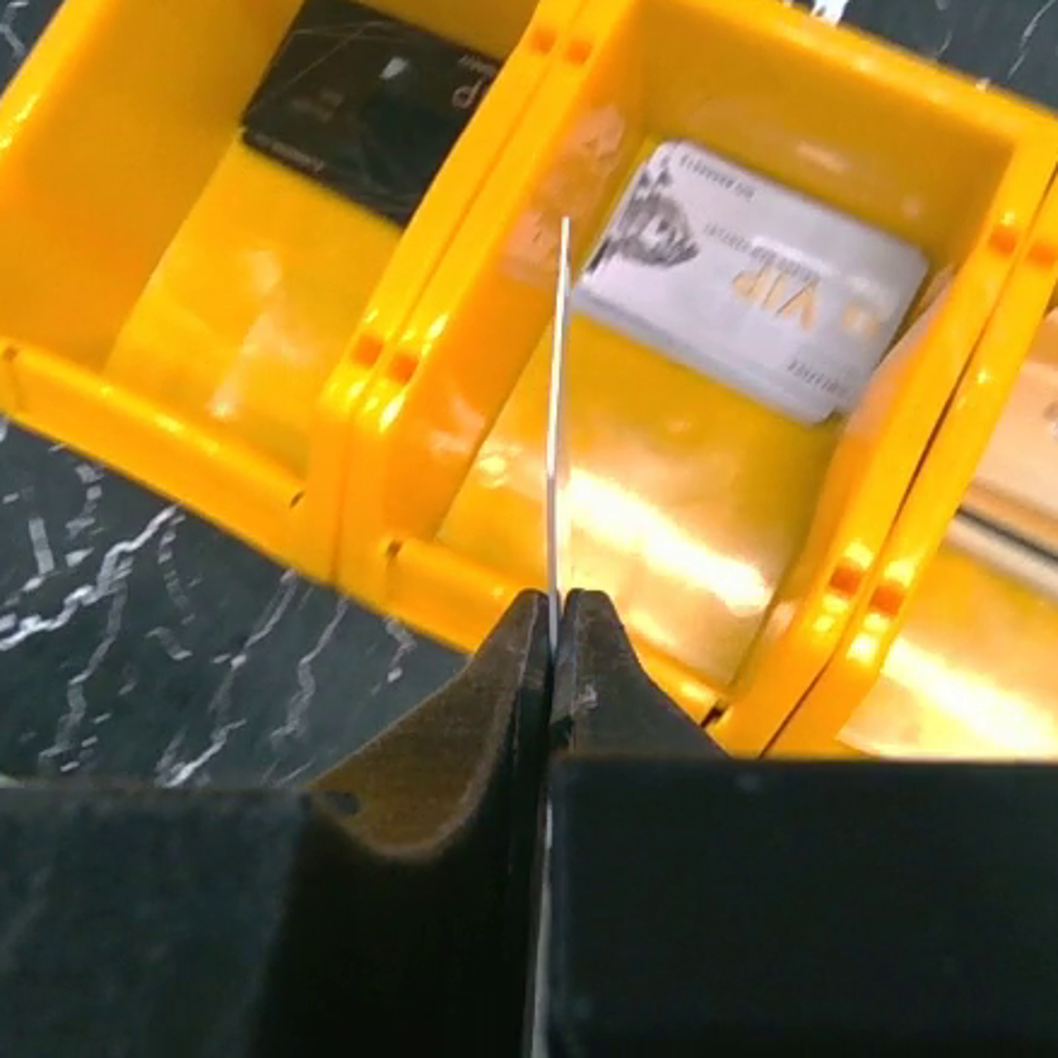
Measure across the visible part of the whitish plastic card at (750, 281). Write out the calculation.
True size ≈ 6.1 cm
Endpoints: (706, 372), (794, 192)
Size in pixels = √((794 − 706)² + (372 − 192)²) = 200 px
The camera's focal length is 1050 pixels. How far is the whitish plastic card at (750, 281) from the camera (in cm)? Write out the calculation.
Distance = focal length × true size / size in pixels = 1050 × 6.1 / 200 = 32.0 cm
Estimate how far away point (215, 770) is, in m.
0.308
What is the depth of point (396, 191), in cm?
32.6
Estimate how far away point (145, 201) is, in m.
0.312
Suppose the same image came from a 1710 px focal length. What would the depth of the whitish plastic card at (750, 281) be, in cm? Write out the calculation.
Distance = focal length × true size / size in pixels = 1710 × 6.1 / 200 = 52.2 cm
